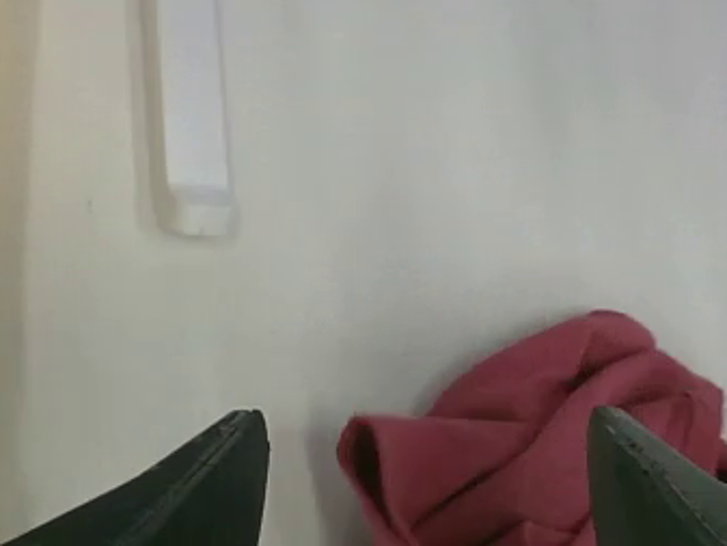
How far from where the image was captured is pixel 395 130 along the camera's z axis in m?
0.467

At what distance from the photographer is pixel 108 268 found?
377 mm

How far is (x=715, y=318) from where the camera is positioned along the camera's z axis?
1.772 ft

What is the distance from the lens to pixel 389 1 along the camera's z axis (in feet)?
1.615

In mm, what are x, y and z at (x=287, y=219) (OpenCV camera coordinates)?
(-37, -26, 423)

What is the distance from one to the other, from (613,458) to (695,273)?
0.458 meters

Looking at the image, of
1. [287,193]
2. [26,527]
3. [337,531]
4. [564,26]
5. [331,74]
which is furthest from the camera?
[564,26]

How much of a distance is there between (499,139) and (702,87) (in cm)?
20.1

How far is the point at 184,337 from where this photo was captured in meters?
0.383

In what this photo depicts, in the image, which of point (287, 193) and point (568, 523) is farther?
point (287, 193)

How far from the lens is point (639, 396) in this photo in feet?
1.516

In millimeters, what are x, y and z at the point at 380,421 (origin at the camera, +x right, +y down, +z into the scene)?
(8, 66, 371)

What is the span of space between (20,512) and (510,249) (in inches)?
11.20

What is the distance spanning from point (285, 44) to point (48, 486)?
249 mm

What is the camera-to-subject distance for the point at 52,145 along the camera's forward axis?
1.254 feet

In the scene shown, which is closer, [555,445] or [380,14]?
[555,445]

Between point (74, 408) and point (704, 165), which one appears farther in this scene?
point (704, 165)

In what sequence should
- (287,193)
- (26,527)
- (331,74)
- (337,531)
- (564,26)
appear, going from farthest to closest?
(564,26) → (331,74) → (287,193) → (337,531) → (26,527)

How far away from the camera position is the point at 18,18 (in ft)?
1.288

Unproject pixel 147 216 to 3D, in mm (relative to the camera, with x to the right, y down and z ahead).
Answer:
(-97, -25, 392)

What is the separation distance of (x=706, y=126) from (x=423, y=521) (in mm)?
376

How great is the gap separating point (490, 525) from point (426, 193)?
183 millimetres

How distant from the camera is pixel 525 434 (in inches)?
16.22
